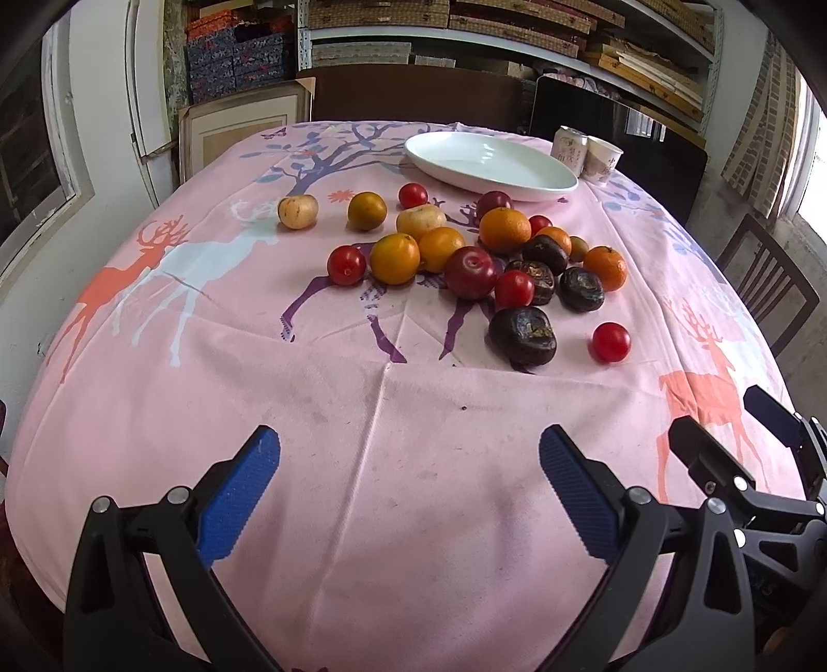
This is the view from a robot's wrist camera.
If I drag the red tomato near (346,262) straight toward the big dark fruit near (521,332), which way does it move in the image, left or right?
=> Right.
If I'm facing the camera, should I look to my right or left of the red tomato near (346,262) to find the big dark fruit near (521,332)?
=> Left.
